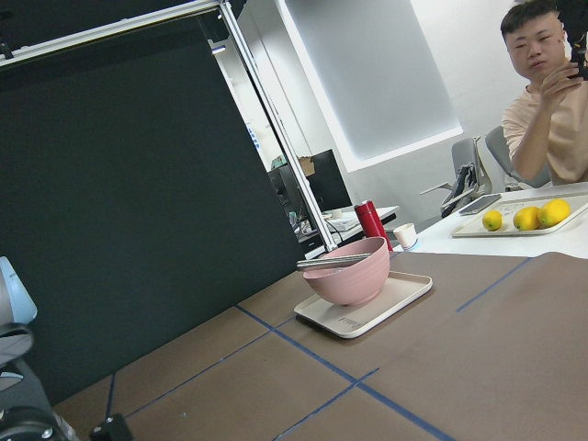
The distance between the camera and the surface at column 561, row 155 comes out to 128 centimeters.
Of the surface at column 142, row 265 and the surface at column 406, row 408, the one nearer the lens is the surface at column 406, row 408.
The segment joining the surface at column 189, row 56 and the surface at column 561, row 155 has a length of 118 centimeters.
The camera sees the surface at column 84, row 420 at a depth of 95 centimeters.
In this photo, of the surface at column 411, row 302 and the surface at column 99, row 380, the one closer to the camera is the surface at column 411, row 302.
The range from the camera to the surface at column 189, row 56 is 133 centimeters.
